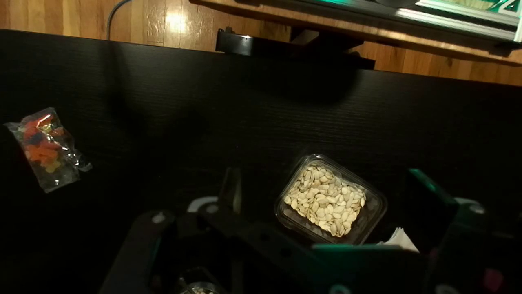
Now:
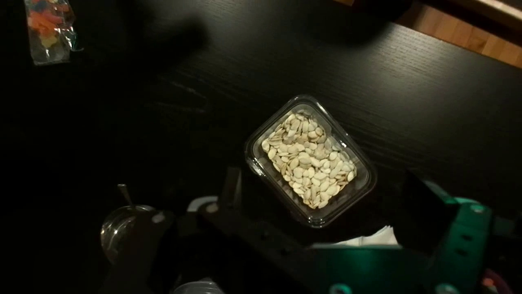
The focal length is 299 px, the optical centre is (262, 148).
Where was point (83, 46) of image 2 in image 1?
[89, 161]
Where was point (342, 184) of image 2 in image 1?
[357, 209]
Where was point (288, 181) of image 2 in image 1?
[314, 222]
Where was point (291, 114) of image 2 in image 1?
[302, 168]
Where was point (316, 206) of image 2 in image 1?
[342, 234]
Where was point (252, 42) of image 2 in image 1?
[248, 115]
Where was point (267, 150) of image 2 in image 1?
[290, 202]
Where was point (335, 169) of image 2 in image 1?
[349, 200]
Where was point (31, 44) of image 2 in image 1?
[37, 176]
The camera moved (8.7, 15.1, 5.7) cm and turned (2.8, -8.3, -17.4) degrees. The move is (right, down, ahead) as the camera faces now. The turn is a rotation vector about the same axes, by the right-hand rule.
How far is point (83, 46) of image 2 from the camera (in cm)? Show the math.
Match in image 1: (89, 161)
Lens distortion: small
With the camera's turn undone = (89, 161) rotated by (-2.8, 8.3, 17.4) degrees = (144, 132)
Shift in y = 132 - 46 = 86 px
Pixels from centre = 132 - 148 = -16 px
Depth = (focal length × move down - pixels from centre × move ahead) / shift = (299 × 15.1 - (-16) × 5.7) / 86 = (4514.9 - (-91.2)) / 86 = 4606.1 / 86 = 53.6 cm
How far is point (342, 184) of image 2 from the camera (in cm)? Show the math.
Match in image 1: (357, 209)
Lens distortion: small
With the camera's turn undone = (357, 209) rotated by (-2.8, 8.3, 17.4) degrees = (381, 262)
Shift in y = 262 - 184 = 78 px
Pixels from centre = 262 - 148 = 114 px
Depth = (focal length × move down - pixels from centre × move ahead) / shift = (299 × 15.1 - 114 × 5.7) / 78 = (4514.9 - 649.8) / 78 = 3865.1 / 78 = 49.6 cm
